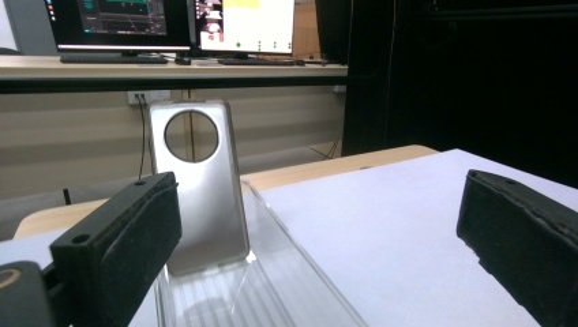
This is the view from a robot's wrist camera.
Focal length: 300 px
Q1. How far back from the lens is the phone case at (198, 184)?
[1] 28.9 centimetres
[2] 53.5 centimetres
[3] 99.2 centimetres
A1. 1

Q2. Along the viewing direction, how far away is the surface at (306, 229)?
[1] 21.4 centimetres
[2] 12.6 centimetres
[3] 61.3 centimetres
[4] 36.2 centimetres
A2. 4

Q3. Camera-to-tray at (286, 273) range?
[1] 23.9 centimetres
[2] 35.0 centimetres
[3] 51.2 centimetres
A3. 1

Q4. What's the as-the-crow-flies distance from the tray at (286, 273) to the phone case at (198, 184)?
[1] 19.8 centimetres
[2] 7.4 centimetres
[3] 12.1 centimetres
[4] 4.5 centimetres
A4. 3

Q5. From the camera's point of view, is the surface at (157, 135) or the surface at (385, 217) farther away?
[1] the surface at (385, 217)
[2] the surface at (157, 135)
A5. 1

